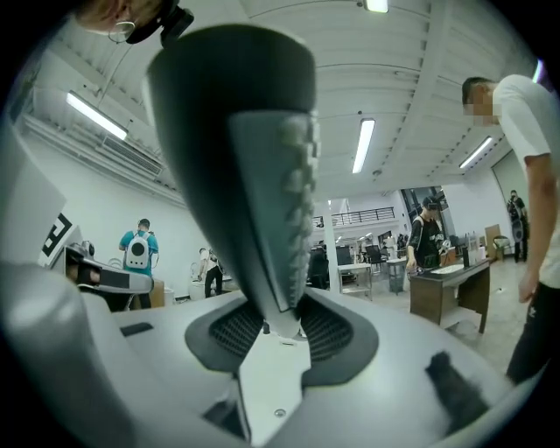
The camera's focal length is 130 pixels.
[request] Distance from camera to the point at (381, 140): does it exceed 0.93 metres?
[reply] yep
